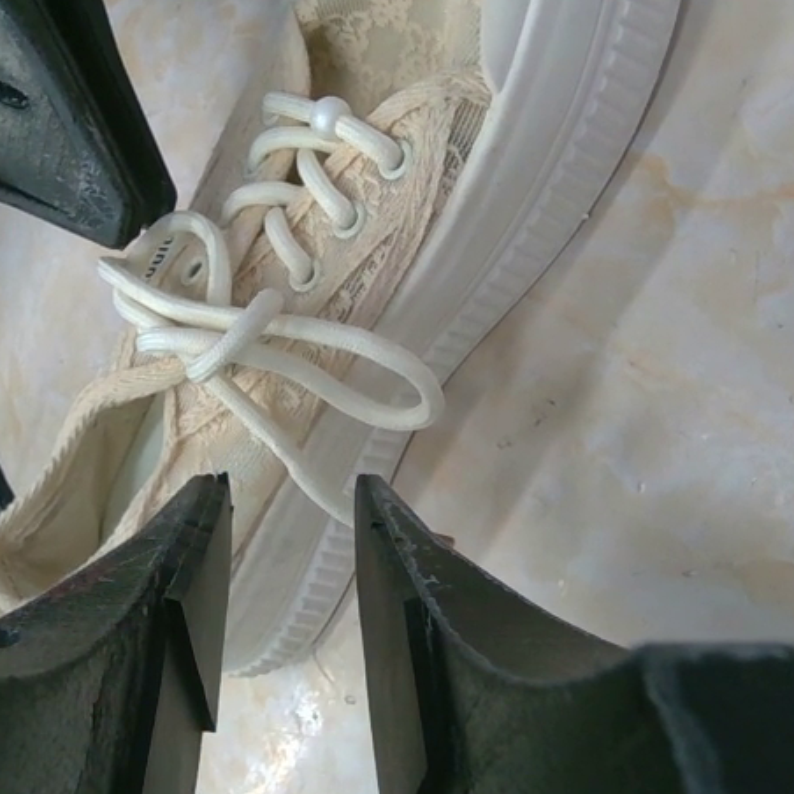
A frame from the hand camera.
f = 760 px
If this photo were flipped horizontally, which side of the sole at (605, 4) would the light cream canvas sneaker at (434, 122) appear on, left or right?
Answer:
right
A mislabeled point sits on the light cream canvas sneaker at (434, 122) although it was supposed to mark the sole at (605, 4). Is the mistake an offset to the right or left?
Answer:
left
